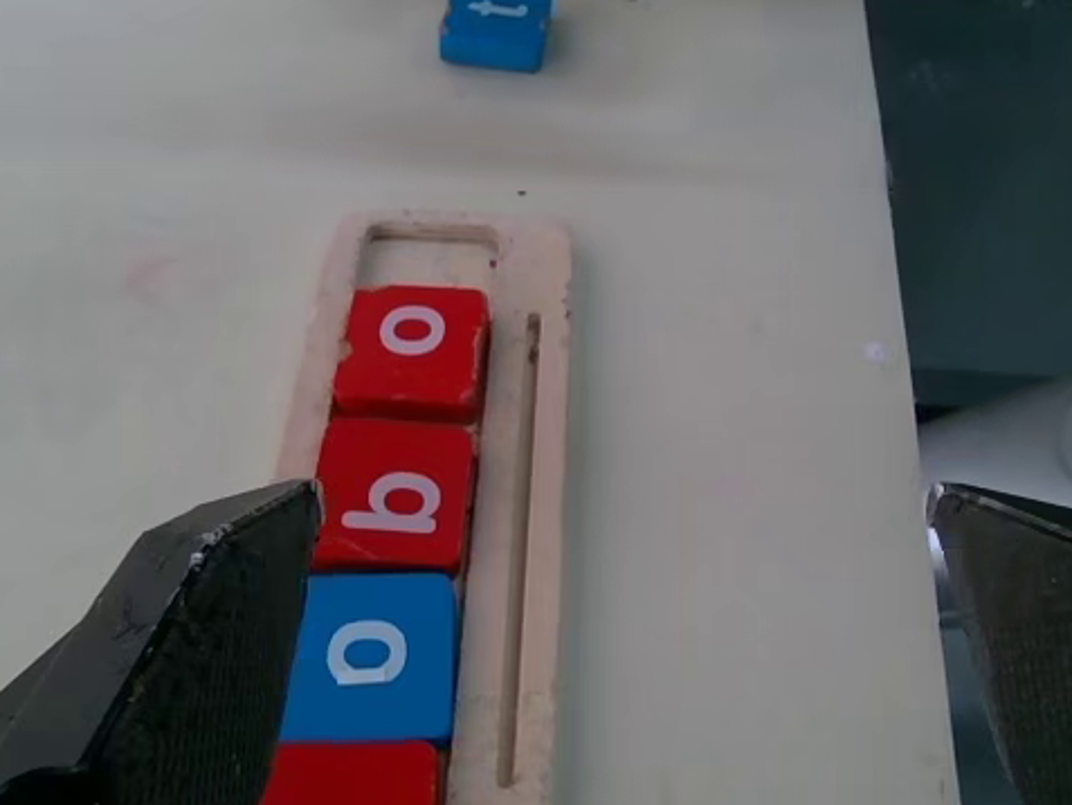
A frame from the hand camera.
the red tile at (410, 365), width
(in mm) roughly 30 mm
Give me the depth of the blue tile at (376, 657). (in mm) roughly 159 mm
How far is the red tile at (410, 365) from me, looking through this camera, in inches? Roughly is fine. roughly 8 in
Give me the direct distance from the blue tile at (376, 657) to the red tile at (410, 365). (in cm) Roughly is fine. roughly 6 cm
